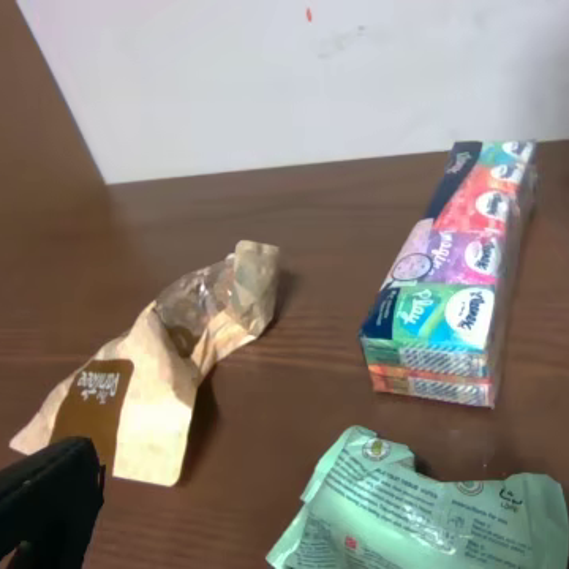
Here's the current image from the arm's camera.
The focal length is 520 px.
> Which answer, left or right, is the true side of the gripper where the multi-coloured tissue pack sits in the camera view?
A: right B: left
A
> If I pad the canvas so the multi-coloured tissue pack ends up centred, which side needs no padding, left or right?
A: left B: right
A
